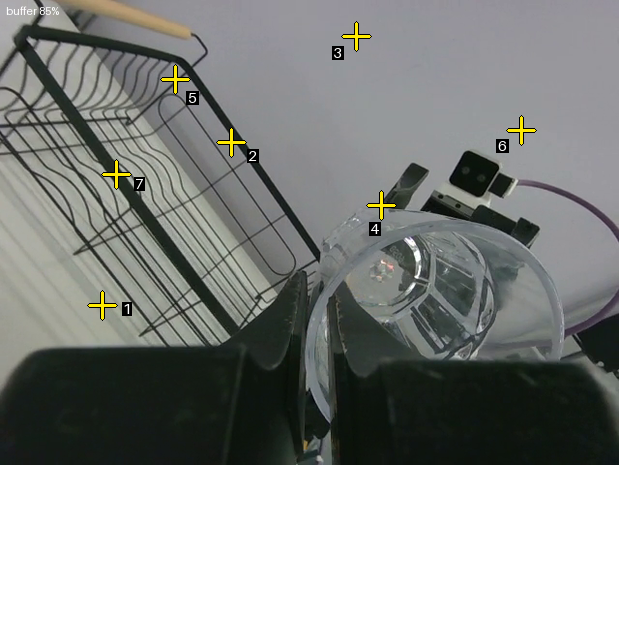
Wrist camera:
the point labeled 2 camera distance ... 0.692 m
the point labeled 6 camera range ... 0.649 m
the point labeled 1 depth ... 0.439 m
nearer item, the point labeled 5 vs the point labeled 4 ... The point labeled 4
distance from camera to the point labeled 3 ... 0.650 m
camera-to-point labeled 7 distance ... 0.356 m
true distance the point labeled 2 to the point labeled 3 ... 0.288 m
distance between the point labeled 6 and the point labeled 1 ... 0.695 m
